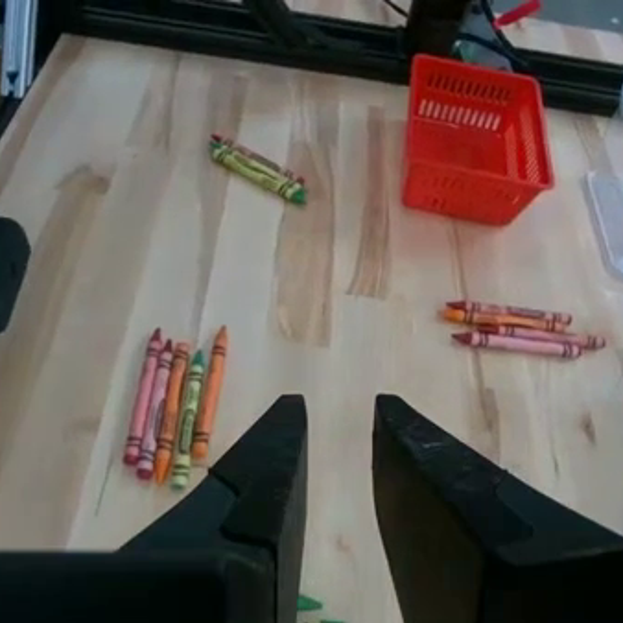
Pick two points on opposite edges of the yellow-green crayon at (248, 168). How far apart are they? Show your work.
Real span ≈ 8.9 cm
Opposite edges: (211, 149), (305, 197)
Span in pixels = sqrt((305 - 211)^2 + (197 - 149)^2) = 106 px
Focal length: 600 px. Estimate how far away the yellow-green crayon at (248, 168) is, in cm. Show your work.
Depth = focal length * real span / span in pixels = 600 * 8.9 / 106 = 50.4 cm
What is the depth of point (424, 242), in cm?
46.8
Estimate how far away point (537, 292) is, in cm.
45.2
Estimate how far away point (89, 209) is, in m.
0.442
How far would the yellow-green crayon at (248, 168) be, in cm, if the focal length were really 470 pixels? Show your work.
Depth = focal length * real span / span in pixels = 470 * 8.9 / 106 = 39.5 cm
